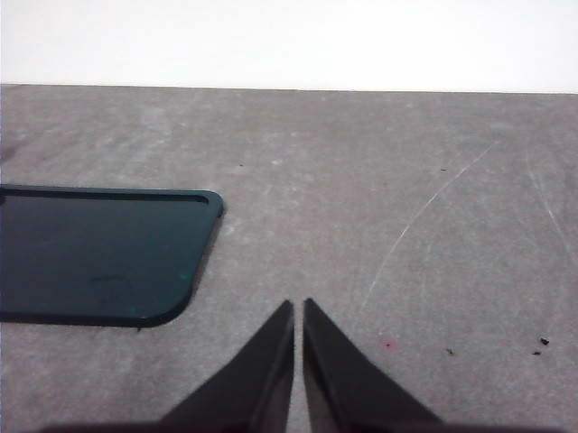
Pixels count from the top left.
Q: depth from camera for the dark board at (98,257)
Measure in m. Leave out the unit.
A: 0.317
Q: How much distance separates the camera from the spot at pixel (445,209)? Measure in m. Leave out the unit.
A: 0.384
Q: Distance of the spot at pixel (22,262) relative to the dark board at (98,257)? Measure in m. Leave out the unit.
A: 0.055
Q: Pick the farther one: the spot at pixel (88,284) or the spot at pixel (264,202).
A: spot at pixel (264,202)
